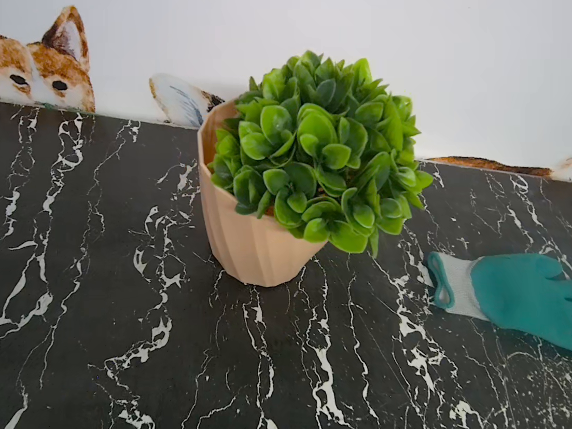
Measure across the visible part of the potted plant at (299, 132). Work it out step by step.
Real size ~ 12.1 cm
Edges: (280, 68), (331, 242)
Apparent size = sqrt((331 - 280)**2 + (242 - 68)**2) = 181 px
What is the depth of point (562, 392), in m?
0.345
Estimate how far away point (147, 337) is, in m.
0.304
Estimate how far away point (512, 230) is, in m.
0.450
